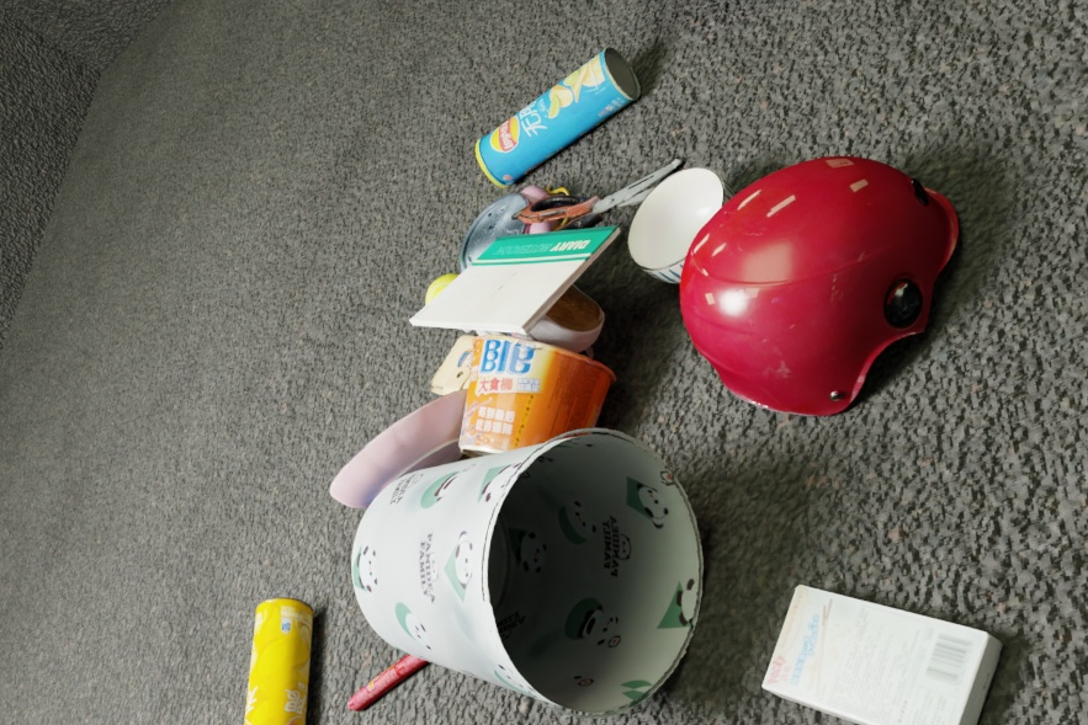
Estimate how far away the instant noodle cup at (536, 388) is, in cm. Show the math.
Opposite edges: (466, 391), (608, 391)
Real size across the line of sight ≈ 14.2 cm
Size in pixels = 608 − 466 = 142 px
Focal length ≈ 1130 px
Depth = focal length × real size / size in pixels = 1130 × 14.2 / 142 = 113.0 cm
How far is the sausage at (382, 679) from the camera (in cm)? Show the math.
Opposite edges: (348, 708), (419, 657)
Real size across the line of sight ≈ 9.3 cm
Size in pixels = √((419 − 348)² + (708 − 657)²) = 87 px
Depth = focal length × real size / size in pixels = 1130 × 9.3 / 87 = 120.8 cm
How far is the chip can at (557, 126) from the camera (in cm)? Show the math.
Opposite edges: (483, 172), (630, 66)
Real size across the line of sight ≈ 22.3 cm
Size in pixels = √((630 − 483)² + (172 − 66)²) = 181 px
Depth = focal length × real size / size in pixels = 1130 × 22.3 / 181 = 139.2 cm
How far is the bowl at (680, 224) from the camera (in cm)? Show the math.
Opposite edges: (703, 168), (645, 271)
Real size across the line of sight ≈ 11.8 cm
Size in pixels = √((703 − 645)² + (271 − 168)²) = 118 px
Depth = focal length × real size / size in pixels = 1130 × 11.8 / 118 = 113.0 cm
